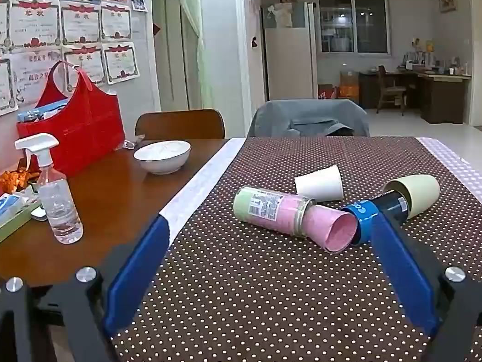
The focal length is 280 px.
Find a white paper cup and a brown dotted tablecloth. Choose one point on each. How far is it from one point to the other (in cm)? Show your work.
White paper cup: at (319, 184), depth ≈ 52.7 cm
Brown dotted tablecloth: at (266, 313), depth ≈ 29.6 cm
Difference across the image ≈ 16.0 cm
Depth difference = 52.7 − 29.6 = 23.1 cm
Distance = √(difference across the image² + depth difference²) = √(16.0² + 23.1²) = 28.1 cm
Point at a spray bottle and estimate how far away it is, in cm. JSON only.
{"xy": [52, 194], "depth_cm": 40.4}
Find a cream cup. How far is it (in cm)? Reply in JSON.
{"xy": [412, 194], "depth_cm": 42.5}
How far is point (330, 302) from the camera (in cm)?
30.4
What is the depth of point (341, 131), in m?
1.153
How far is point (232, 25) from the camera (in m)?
2.408
